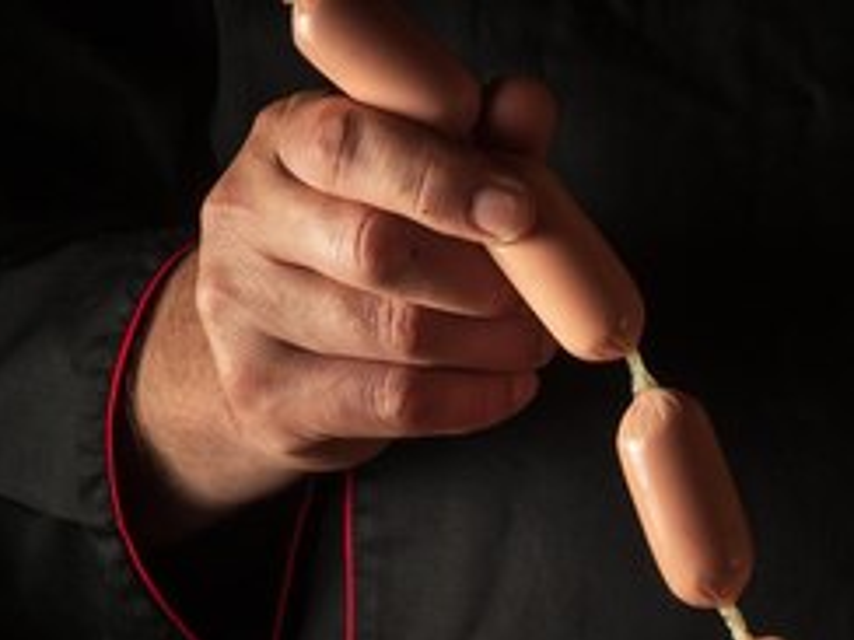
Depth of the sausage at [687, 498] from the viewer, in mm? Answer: About 1078 millimetres.
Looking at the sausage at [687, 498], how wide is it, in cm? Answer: About 2.5 centimetres.
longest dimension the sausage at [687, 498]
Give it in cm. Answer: About 5.8 centimetres.
